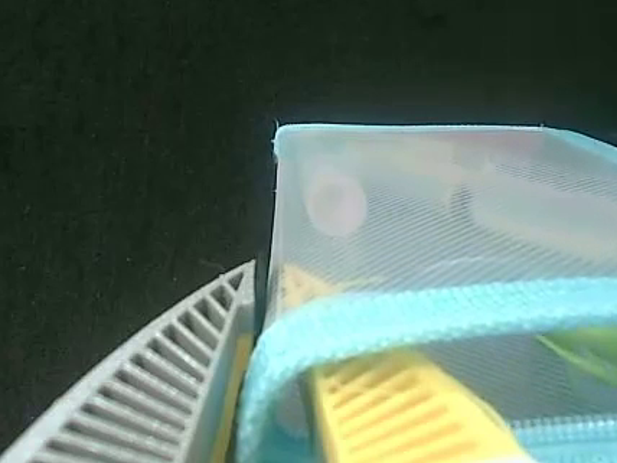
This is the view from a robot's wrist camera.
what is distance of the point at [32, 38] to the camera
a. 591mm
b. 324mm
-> b
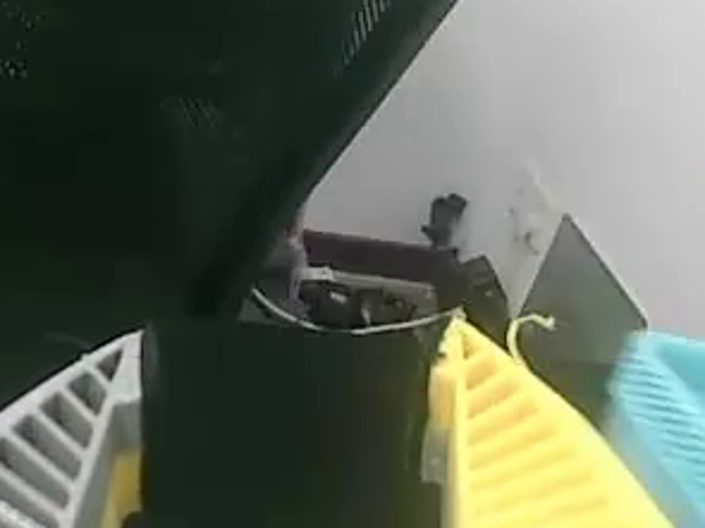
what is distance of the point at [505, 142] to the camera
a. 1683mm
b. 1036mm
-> a
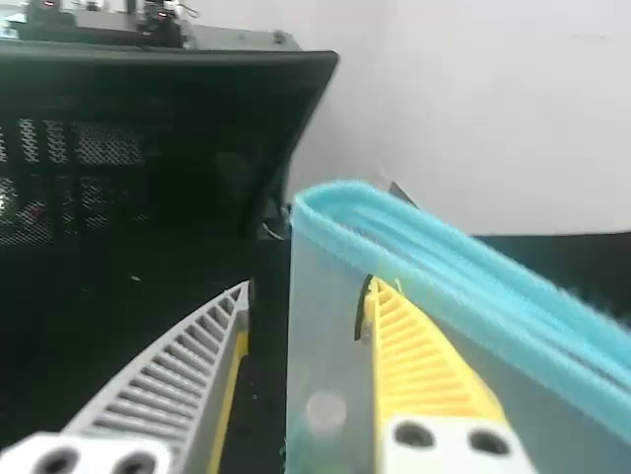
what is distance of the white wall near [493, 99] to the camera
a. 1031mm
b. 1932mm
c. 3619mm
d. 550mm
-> a
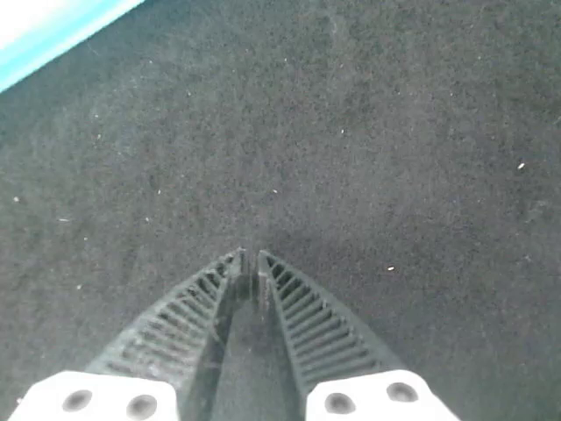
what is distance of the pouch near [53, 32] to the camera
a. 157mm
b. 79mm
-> a
